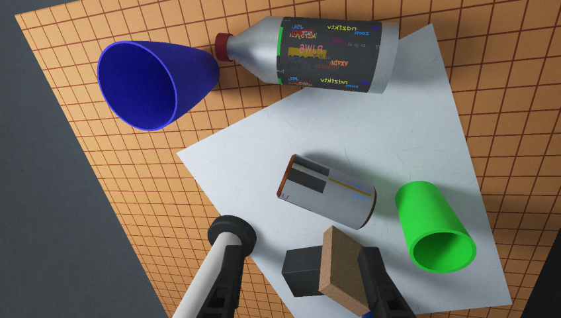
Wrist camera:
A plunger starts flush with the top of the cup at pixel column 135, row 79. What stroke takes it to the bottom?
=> 4.7 inches.
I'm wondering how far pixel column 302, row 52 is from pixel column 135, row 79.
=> 7.3 inches.
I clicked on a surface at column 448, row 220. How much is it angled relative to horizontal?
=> 89 degrees.
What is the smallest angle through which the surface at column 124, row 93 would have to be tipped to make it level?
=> 86 degrees.
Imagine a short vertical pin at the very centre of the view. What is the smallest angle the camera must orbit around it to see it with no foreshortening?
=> 60 degrees.
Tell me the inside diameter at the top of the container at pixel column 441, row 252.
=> 2.2 inches.
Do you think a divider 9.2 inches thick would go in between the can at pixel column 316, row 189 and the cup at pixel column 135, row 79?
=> No.
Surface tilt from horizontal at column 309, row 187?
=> 28 degrees.
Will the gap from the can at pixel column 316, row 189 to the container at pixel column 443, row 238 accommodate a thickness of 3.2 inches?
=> No.
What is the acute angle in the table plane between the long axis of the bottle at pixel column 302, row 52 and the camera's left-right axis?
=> 3 degrees.
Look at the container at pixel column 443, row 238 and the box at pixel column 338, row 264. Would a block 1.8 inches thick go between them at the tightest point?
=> Yes.
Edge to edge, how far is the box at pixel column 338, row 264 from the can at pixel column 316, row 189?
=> 1.7 inches.
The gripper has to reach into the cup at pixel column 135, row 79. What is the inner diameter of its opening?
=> 3.1 inches.
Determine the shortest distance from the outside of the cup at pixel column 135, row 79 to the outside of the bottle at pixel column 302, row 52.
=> 0.6 inches.
